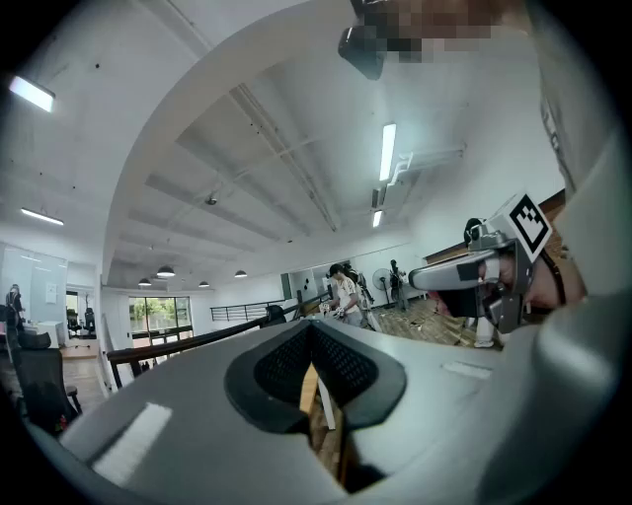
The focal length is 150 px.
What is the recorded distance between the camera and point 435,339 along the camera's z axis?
1.891 m

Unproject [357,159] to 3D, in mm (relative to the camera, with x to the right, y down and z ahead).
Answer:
(773, -1566, 2266)

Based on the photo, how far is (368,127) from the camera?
1674mm

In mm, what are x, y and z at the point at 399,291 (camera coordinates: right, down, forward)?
(2921, 1393, 4525)

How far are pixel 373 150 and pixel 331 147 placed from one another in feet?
2.401

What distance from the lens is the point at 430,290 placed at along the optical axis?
144 millimetres

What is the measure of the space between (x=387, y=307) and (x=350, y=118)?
5.370m

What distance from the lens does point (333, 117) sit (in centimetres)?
152.2

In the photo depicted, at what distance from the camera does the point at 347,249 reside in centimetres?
487.2

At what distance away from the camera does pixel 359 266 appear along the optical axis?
4.894 m

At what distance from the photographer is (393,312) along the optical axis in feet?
13.627

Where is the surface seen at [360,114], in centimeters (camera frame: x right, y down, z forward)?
(62.3, -176.3, 148.5)

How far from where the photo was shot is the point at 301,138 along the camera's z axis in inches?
69.93

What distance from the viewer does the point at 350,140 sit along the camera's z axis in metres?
1.896
